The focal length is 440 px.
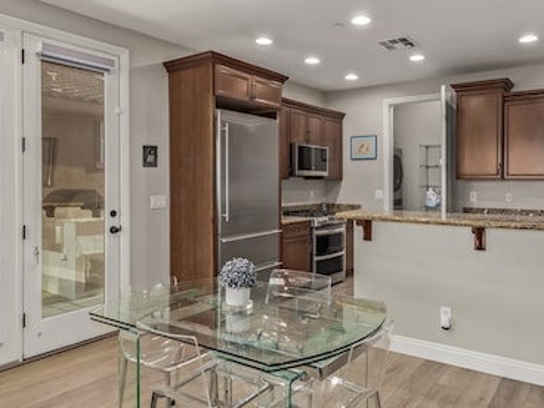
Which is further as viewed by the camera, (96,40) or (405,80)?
(405,80)

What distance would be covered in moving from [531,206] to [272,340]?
423 centimetres

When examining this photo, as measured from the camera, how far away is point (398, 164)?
19.8ft

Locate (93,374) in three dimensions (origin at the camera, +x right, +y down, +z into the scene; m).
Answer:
(-1.20, 1.17, 3.31)

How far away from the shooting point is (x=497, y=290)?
298 cm

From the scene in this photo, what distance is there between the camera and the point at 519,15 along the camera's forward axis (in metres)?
3.28

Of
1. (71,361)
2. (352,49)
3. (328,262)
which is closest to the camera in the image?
(71,361)

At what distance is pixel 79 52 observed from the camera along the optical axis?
370 cm

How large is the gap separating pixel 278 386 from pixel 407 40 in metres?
3.34

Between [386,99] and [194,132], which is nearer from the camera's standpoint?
[194,132]

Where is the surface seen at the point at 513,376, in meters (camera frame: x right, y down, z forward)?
(1.64, 1.17, 2.89)

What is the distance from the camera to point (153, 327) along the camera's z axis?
206cm

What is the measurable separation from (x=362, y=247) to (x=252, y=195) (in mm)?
1291

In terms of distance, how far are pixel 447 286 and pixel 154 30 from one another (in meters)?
3.30

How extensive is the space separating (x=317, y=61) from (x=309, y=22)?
1.23 meters

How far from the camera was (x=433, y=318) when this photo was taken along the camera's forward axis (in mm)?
3284

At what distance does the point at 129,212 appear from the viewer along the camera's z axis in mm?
4109

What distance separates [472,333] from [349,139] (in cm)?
380

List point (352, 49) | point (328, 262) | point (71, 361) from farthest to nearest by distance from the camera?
point (328, 262) > point (352, 49) > point (71, 361)

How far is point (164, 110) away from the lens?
4346 mm

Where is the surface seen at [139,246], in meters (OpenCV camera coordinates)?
(-1.17, 0.37, 4.23)

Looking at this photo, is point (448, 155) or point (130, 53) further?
point (448, 155)

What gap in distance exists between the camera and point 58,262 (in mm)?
3709
